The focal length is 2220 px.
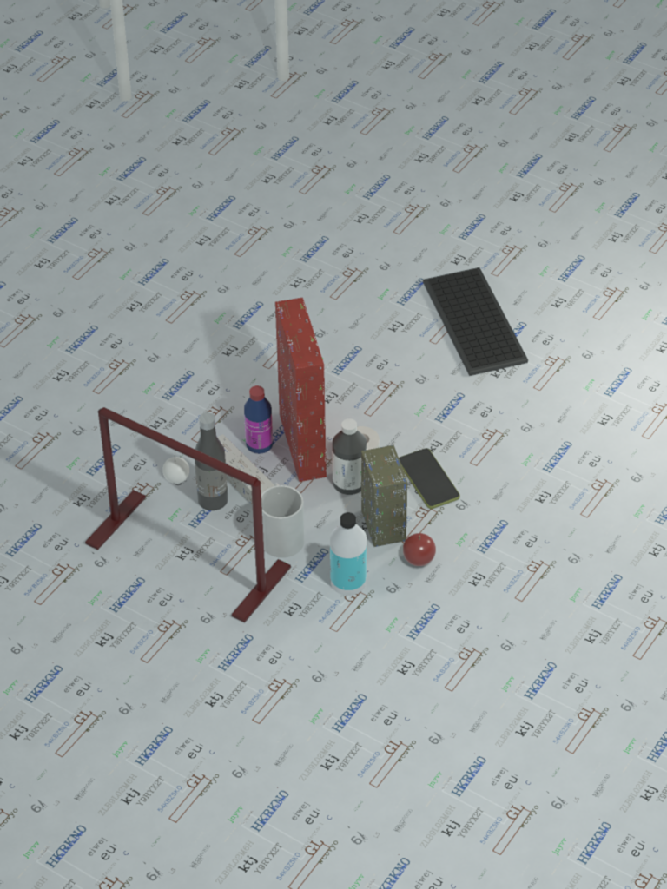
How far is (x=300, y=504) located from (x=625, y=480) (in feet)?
2.17

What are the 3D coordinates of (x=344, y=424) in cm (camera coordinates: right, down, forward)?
(2.1, -3.9, 429.1)

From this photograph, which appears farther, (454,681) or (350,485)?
(350,485)

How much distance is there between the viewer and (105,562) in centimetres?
427.4

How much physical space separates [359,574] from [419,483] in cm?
30.2

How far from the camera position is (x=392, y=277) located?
4.82m

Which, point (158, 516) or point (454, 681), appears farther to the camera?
point (158, 516)

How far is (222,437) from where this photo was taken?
4.44 metres

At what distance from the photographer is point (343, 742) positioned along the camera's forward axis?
13.050ft

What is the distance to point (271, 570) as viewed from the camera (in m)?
4.24

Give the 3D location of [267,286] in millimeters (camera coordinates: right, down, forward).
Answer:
(-144, -341, 4806)

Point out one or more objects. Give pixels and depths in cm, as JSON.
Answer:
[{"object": "box", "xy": [384, 496], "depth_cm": 419.2}]

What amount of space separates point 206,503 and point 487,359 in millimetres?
696

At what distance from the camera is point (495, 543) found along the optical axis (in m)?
4.30

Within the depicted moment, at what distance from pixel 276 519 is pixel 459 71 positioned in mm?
1583

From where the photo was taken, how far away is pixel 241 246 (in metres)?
4.90

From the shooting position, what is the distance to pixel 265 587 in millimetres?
4200

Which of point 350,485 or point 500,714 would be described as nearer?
point 500,714
